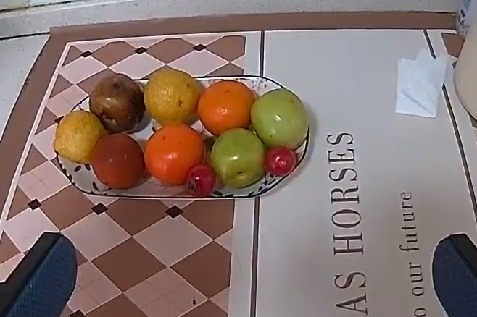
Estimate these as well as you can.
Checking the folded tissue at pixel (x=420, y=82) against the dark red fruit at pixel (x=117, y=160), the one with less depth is the dark red fruit.
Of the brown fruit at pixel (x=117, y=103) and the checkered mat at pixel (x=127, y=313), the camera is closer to the checkered mat.
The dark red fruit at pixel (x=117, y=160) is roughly 53 mm across.
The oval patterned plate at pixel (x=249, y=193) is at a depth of 419 mm.
